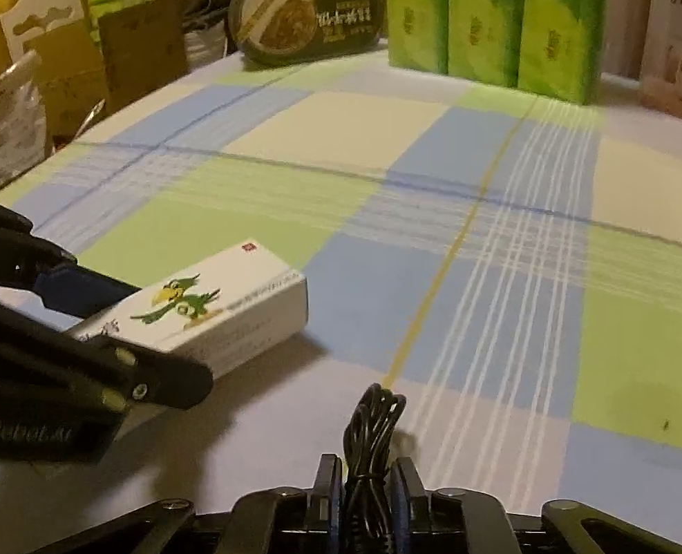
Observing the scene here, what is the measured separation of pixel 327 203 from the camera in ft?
1.067

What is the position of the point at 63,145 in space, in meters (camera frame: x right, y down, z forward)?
(-0.666, -0.335, 1.092)

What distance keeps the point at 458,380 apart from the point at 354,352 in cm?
4.5

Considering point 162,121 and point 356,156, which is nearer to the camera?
point 356,156

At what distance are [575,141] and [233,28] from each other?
1.353 ft

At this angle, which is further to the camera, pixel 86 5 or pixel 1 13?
pixel 86 5

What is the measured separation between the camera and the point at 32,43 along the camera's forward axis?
1010 millimetres

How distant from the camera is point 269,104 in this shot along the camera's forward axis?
49.4cm

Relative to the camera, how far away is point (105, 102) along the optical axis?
1088mm

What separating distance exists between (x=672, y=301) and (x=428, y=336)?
0.458 ft

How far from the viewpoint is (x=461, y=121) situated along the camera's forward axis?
1.429 feet

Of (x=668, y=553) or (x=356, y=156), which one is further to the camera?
(x=356, y=156)

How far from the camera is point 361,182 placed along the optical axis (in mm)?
346

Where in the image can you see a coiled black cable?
[374,462]

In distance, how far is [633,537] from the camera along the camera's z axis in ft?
0.217

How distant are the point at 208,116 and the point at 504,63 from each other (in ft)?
1.037

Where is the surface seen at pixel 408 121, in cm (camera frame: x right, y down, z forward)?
(5.7, -13.7, 43.7)

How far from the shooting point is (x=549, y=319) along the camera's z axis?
0.744 feet
